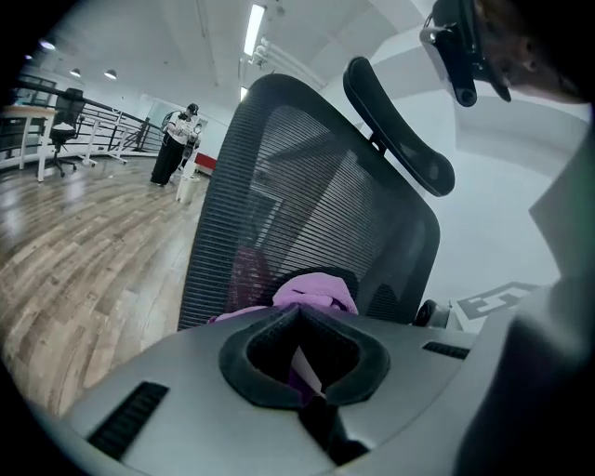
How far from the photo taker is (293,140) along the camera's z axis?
0.158 metres

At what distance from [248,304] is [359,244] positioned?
0.570 ft

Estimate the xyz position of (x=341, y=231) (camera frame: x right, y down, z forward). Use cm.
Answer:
(6.4, -0.7, 19.1)

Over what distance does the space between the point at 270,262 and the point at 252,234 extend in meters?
0.035

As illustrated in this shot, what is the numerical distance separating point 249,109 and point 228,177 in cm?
9.2

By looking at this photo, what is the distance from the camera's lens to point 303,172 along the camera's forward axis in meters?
0.163

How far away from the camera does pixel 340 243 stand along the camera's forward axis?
0.190m

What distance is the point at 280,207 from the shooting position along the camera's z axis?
15.1cm

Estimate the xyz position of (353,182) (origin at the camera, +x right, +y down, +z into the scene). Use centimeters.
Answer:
(8.9, -8.3, 20.0)

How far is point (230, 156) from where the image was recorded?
0.410 ft

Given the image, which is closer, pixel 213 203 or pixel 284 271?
pixel 213 203

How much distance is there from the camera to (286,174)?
6.06 inches

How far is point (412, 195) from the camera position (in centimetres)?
26.9

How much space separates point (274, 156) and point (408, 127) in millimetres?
299

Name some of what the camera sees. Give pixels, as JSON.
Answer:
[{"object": "mesh chair", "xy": [307, 187]}]

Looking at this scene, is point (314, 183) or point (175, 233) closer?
point (314, 183)

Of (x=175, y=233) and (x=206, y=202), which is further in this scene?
(x=175, y=233)

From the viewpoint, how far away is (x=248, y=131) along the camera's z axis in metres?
0.130
